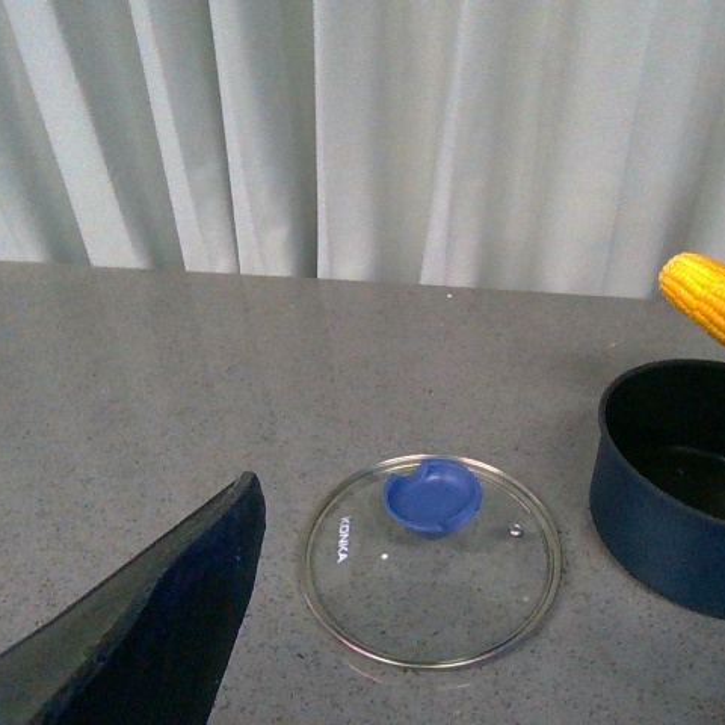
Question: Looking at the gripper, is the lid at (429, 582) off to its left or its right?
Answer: left

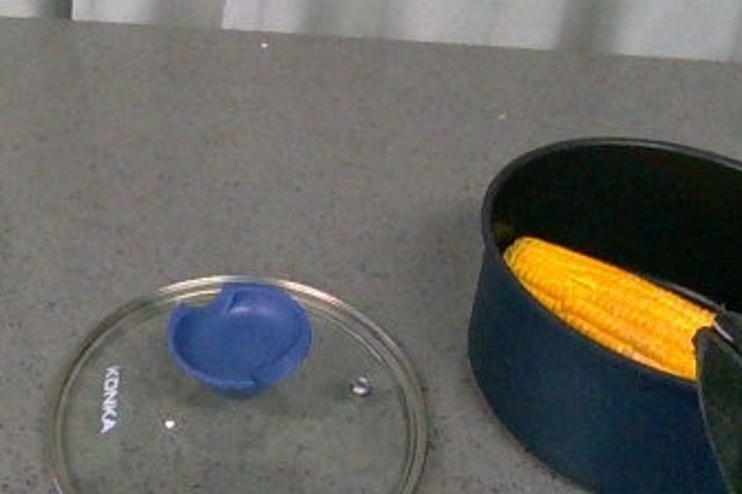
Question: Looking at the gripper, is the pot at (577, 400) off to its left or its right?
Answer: right

